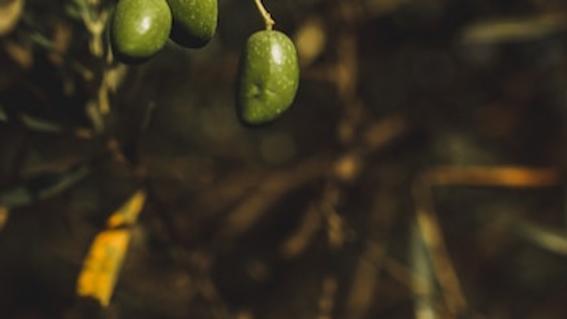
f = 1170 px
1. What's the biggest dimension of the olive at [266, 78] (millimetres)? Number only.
21
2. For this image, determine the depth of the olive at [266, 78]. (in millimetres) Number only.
256
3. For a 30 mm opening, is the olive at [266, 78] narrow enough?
yes
